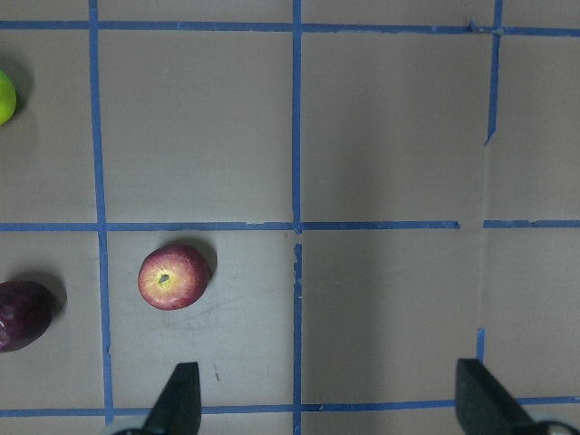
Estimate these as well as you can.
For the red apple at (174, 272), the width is 78 millimeters.
